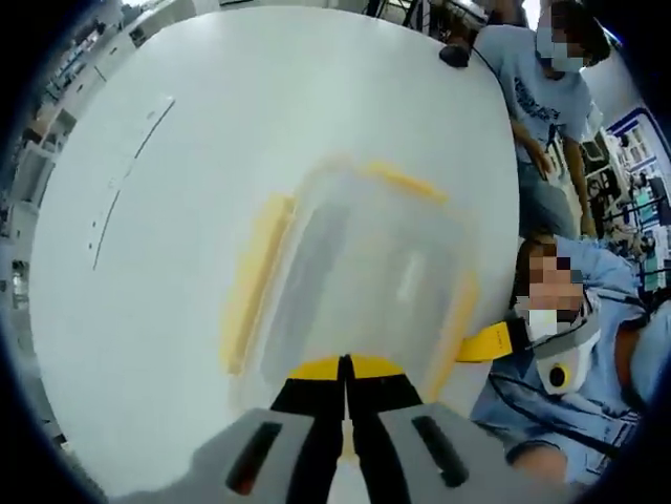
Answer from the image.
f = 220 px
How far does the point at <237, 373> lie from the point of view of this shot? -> 18.3 centimetres.
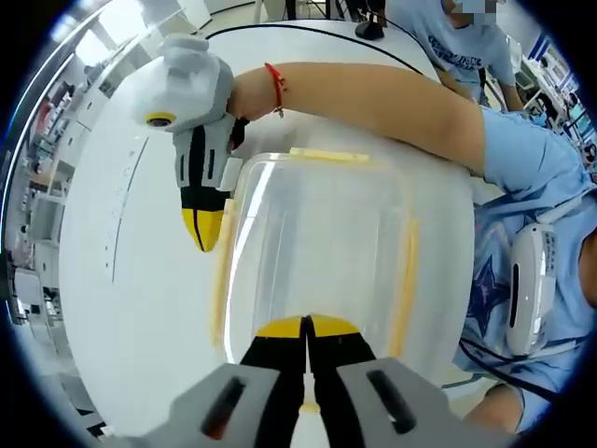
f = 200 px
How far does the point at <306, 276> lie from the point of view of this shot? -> 20.3 centimetres.
